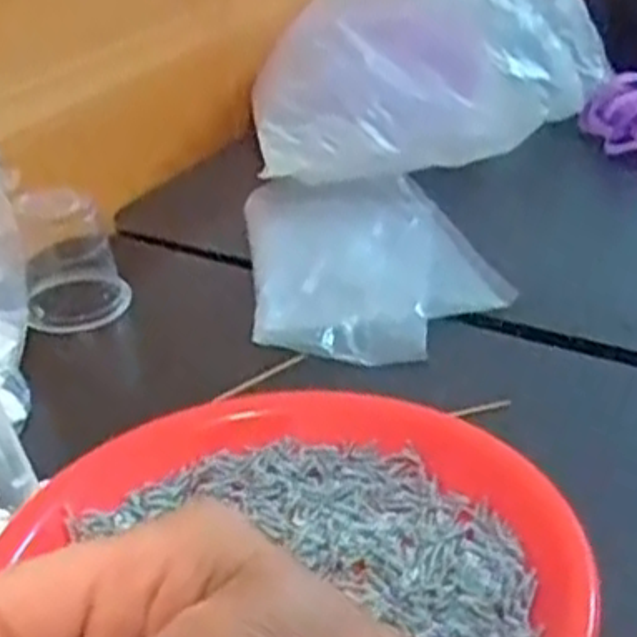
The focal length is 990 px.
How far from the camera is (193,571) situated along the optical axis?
0.702 ft

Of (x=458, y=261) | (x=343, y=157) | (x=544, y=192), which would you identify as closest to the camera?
(x=458, y=261)

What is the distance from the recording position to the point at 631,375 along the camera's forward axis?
527 mm

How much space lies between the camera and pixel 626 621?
2.247 ft

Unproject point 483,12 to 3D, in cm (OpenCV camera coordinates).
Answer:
(11.8, -21.6, 72.2)

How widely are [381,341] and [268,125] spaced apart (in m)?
0.211

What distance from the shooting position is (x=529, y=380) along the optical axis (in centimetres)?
57.6

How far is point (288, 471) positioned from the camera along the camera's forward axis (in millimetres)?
449

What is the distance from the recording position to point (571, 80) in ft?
2.422

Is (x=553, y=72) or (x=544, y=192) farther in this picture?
(x=544, y=192)

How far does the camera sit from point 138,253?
0.667 m

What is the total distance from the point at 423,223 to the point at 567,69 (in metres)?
0.185

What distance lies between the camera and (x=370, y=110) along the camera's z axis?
0.698 metres

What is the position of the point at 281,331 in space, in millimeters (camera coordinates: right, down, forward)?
(-19, 8, 545)

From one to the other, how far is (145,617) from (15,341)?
319 mm

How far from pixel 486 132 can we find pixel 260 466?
0.358 m

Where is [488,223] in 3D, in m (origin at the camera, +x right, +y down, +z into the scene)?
(0.153, -0.085, 0.894)

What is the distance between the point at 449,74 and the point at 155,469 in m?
0.401

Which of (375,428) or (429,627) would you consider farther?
(375,428)

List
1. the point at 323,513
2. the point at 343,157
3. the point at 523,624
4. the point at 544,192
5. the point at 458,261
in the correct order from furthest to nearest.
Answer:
the point at 544,192 > the point at 343,157 > the point at 458,261 > the point at 323,513 > the point at 523,624

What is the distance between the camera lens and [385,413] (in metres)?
0.462

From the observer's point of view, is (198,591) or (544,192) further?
(544,192)

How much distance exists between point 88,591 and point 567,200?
715mm
